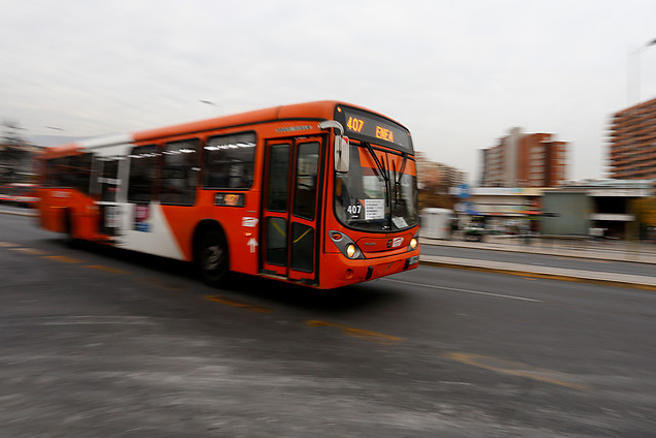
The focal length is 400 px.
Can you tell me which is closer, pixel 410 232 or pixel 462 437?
pixel 462 437

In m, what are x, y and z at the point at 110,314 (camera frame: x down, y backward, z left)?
(1.24, -5.19, 2.84)

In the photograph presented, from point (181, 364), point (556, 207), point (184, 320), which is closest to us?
point (181, 364)

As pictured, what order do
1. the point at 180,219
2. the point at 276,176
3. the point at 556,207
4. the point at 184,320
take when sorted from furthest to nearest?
1. the point at 556,207
2. the point at 180,219
3. the point at 276,176
4. the point at 184,320

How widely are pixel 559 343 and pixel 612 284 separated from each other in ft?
17.7

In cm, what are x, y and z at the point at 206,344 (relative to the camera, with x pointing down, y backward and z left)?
(133, -424, 130)

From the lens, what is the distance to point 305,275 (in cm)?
565

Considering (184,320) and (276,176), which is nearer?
(184,320)

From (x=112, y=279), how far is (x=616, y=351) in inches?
309

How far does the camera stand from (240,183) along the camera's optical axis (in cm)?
659

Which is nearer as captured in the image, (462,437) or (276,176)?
(462,437)

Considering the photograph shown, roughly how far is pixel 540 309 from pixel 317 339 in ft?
13.0

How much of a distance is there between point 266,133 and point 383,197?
84.1 inches

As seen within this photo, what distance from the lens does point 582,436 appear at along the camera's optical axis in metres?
2.71

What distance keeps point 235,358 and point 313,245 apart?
2.08 meters

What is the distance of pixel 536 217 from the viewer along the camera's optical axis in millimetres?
21048

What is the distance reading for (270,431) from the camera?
2.61 metres

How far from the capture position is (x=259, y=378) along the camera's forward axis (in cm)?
343

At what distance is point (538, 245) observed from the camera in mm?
22768

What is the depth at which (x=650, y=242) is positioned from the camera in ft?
119

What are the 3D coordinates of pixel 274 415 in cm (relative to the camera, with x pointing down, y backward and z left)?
(139, -281, 38)

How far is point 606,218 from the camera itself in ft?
190

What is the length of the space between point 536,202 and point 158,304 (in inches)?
3391
